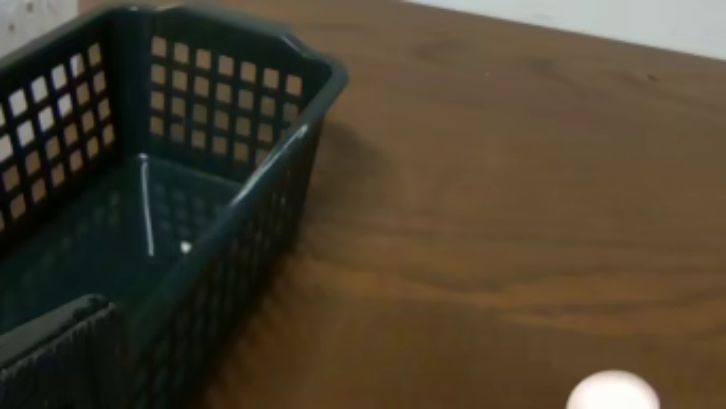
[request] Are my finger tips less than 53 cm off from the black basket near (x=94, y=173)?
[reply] yes
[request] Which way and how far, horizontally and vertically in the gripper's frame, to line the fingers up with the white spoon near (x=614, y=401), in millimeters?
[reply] 67 mm to the right; 158 mm down
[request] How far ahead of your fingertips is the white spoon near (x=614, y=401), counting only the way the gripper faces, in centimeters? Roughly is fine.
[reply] 14 cm
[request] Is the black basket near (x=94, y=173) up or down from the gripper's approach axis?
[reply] down
